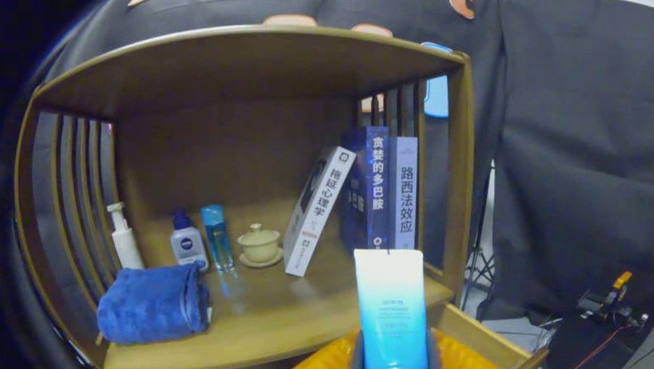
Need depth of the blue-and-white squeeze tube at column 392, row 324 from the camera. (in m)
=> Estimated at 0.115 m.
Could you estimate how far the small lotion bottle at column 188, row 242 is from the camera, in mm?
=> About 461 mm from the camera.
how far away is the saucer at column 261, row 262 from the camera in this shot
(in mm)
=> The depth is 477 mm.
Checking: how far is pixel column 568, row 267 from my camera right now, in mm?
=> About 698 mm.
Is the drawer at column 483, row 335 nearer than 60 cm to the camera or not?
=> yes
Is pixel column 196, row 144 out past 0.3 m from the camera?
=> yes
